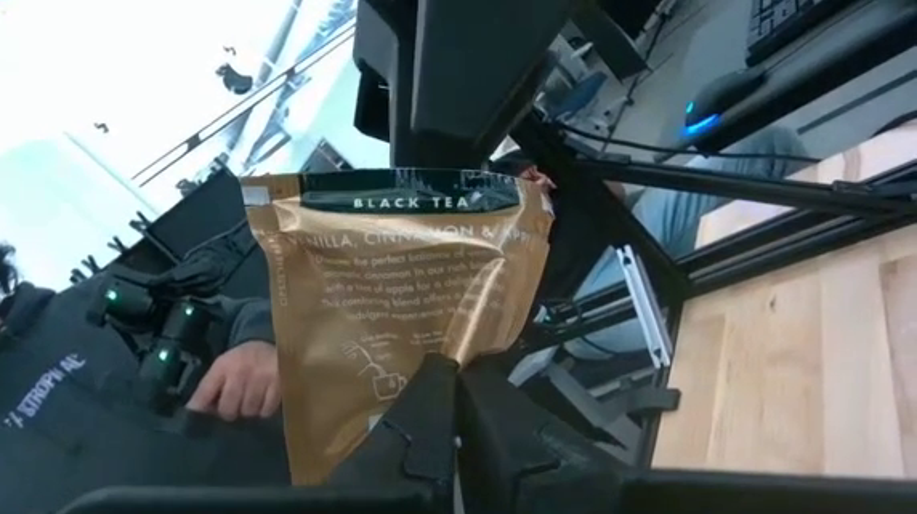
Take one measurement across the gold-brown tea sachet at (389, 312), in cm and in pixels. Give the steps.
Actual size ≈ 5.2 cm
Opposite edges: (274, 332), (537, 287)
Size in the image = √((537 - 274)² + (332 - 287)²) = 267 px
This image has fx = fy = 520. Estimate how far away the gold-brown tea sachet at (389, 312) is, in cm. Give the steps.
Distance = focal length × actual size / size in the image = 520 × 5.2 / 267 = 10.1 cm
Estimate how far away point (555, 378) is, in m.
1.291
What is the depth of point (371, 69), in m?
0.161
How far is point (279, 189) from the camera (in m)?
0.099
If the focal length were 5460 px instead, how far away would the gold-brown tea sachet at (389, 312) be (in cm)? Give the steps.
Distance = focal length × actual size / size in the image = 5460 × 5.2 / 267 = 106.3 cm
